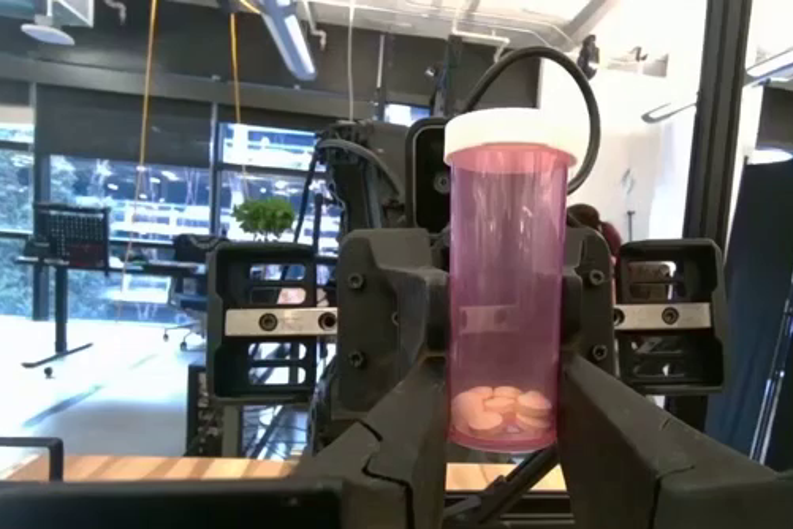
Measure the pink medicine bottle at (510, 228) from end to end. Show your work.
True size ≈ 6.2 cm
Opposite edges: (510, 108), (510, 452)
Size in pixels = 452 - 108 = 344 px
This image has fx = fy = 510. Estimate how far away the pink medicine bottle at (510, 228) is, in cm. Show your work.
Depth = focal length × true size / size in pixels = 510 × 6.2 / 344 = 9.2 cm
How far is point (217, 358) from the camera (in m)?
0.172
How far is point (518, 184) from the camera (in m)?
0.092
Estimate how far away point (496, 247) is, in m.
0.093
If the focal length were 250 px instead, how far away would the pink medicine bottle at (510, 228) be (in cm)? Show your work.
Depth = focal length × true size / size in pixels = 250 × 6.2 / 344 = 4.5 cm
